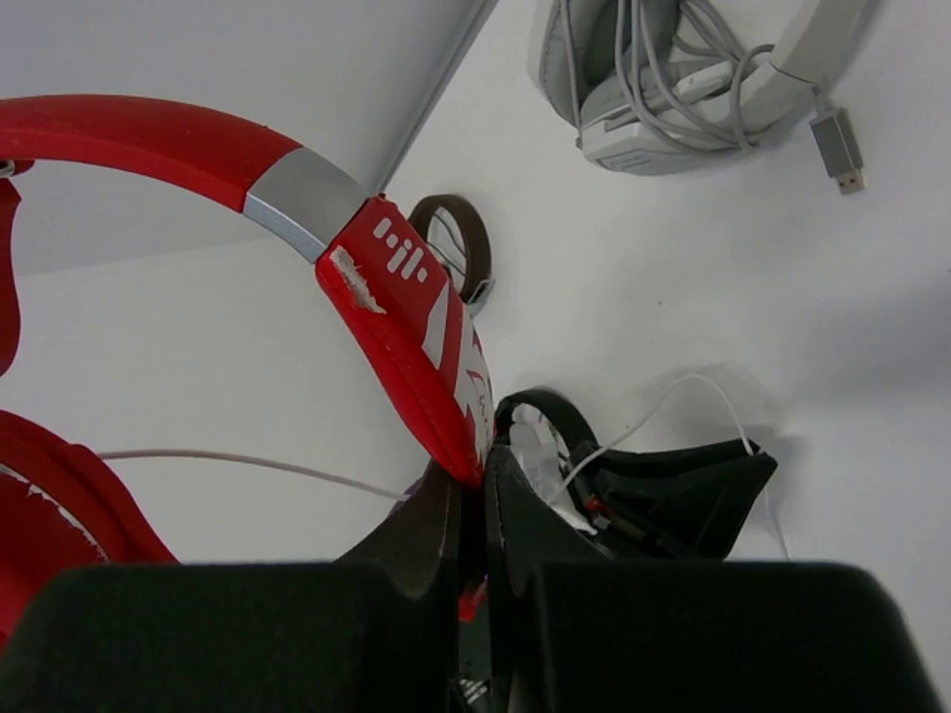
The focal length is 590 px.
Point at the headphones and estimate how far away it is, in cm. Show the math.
Location: (661, 92)
Edges: (537, 87), (823, 87)
Apparent size = 823 - 537 = 286 px
Actual size: about 17.4 cm
Distance from the camera = focal length * actual size / apparent size = 590 * 17.4 / 286 = 35.9 cm
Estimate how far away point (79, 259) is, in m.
0.888
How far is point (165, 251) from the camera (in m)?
0.974
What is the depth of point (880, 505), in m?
0.370
